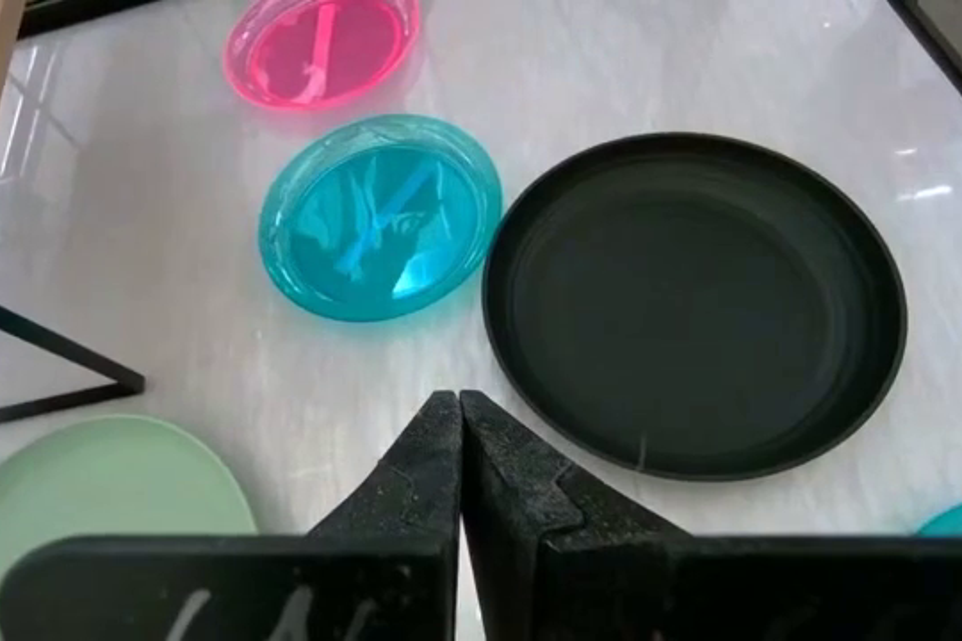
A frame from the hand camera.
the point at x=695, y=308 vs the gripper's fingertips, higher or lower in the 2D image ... higher
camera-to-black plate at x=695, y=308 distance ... 30 cm
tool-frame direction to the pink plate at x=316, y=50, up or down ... up
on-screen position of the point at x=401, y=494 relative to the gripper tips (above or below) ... below
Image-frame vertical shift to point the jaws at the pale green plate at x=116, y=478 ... down
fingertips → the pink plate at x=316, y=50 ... 43 cm
